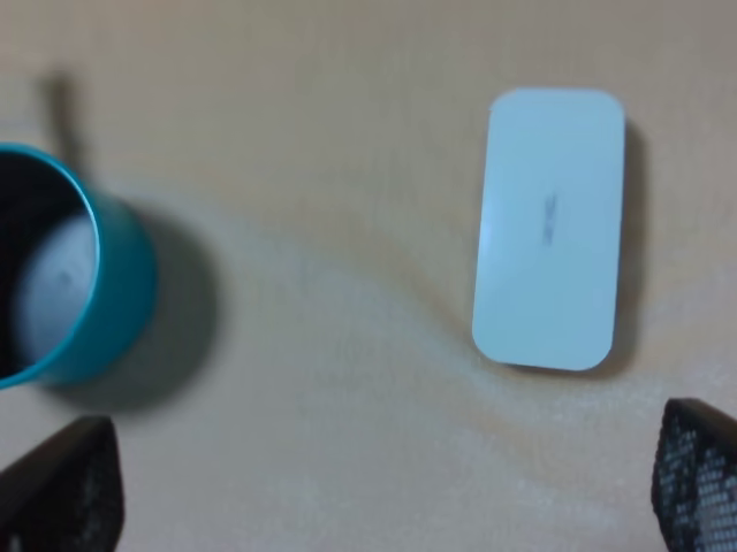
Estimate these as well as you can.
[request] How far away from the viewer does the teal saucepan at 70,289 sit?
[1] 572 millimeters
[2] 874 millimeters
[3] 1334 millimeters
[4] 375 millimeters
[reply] 4
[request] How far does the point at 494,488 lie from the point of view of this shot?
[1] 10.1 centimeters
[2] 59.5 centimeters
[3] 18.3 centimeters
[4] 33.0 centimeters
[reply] 4
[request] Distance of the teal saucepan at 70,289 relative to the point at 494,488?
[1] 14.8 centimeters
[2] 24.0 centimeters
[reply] 2
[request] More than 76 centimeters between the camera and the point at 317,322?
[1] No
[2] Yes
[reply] 1
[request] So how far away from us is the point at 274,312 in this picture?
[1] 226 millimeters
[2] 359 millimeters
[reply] 2
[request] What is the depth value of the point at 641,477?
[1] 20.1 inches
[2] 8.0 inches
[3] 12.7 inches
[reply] 3
